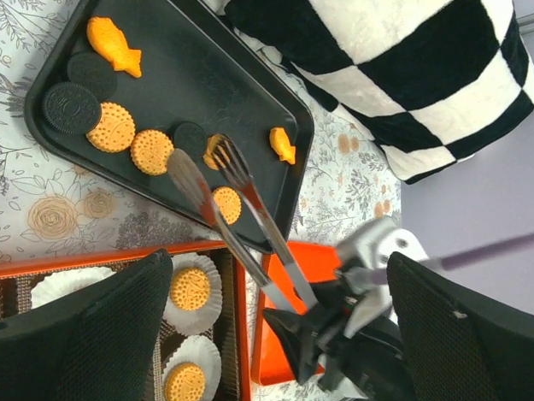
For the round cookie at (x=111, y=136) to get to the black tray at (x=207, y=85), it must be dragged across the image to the right.
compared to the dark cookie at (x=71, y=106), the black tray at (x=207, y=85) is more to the right in this shot.
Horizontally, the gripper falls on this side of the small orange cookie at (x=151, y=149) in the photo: right
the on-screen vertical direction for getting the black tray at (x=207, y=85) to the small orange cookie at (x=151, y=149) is down
